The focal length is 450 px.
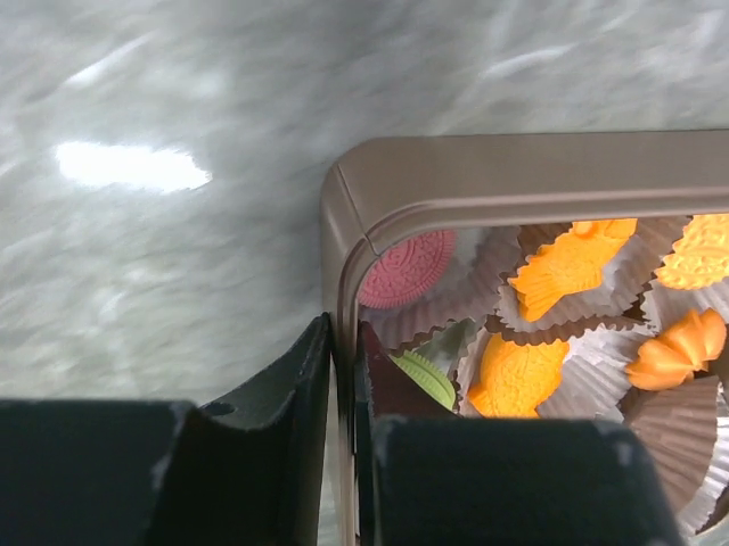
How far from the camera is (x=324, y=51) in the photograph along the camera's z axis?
0.126 m

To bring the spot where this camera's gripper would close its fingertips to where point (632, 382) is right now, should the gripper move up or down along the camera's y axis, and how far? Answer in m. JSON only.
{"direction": "down", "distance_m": 0.030}

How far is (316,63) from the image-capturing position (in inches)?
5.00

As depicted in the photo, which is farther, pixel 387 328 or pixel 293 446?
pixel 387 328

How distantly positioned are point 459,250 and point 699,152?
0.269 ft

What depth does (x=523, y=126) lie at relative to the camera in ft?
0.491

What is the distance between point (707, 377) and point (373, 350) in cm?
17.2

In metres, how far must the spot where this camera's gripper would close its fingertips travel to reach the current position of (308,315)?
0.029

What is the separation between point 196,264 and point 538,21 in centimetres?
13.3

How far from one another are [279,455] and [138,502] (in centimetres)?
2.9

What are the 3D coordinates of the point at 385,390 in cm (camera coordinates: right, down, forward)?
(0.4, 2.2, 8.7)

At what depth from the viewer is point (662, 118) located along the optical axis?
0.158m

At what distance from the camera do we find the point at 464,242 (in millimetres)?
158

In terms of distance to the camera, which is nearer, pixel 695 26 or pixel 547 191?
pixel 547 191

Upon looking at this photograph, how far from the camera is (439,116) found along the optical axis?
0.142 m

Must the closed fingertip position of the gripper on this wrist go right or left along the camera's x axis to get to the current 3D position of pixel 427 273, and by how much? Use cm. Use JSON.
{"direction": "right", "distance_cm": 2.8}

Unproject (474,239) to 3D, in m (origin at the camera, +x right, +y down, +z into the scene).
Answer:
(0.040, -0.013, 0.159)

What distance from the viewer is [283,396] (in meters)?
0.082

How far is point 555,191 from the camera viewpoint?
0.114 meters

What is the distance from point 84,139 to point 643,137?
7.03 inches

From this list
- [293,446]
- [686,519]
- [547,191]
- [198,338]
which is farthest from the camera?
[686,519]

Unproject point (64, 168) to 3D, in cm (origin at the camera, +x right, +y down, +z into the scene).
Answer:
(-8.7, -3.1, 12.8)

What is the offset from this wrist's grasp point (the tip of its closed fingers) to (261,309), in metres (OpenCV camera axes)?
(-0.032, -0.005, 0.018)

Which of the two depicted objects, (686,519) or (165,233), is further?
(686,519)

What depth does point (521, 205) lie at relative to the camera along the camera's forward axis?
0.109 m

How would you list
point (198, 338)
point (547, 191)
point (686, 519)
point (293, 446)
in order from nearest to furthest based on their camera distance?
point (293, 446) < point (547, 191) < point (198, 338) < point (686, 519)

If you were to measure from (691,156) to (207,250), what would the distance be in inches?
6.27
